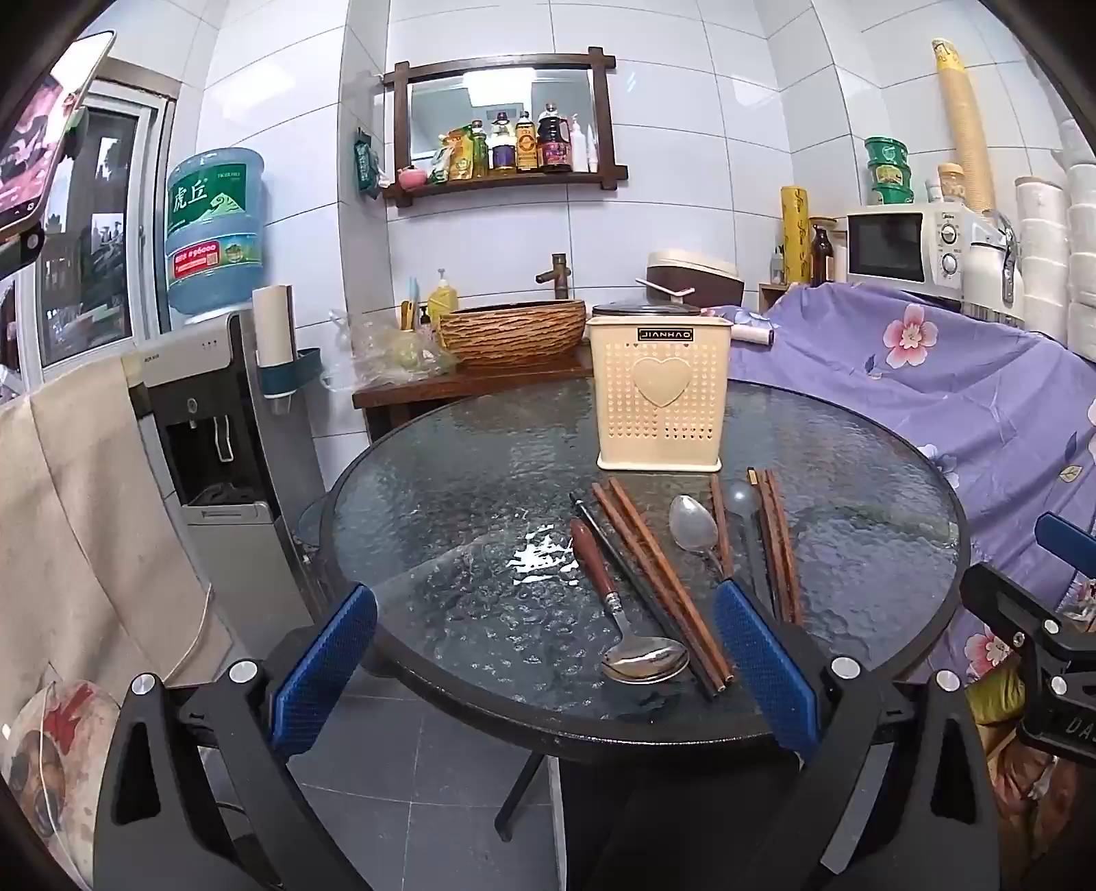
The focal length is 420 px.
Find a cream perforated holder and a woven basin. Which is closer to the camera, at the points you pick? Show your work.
Cream perforated holder: pixel (659, 357), depth ≈ 38.2 cm
Woven basin: pixel (515, 332), depth ≈ 92.1 cm
Depths: 38.2 < 92.1
Answer: cream perforated holder
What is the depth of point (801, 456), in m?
0.440
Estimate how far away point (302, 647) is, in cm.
7.2
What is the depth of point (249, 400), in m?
0.704
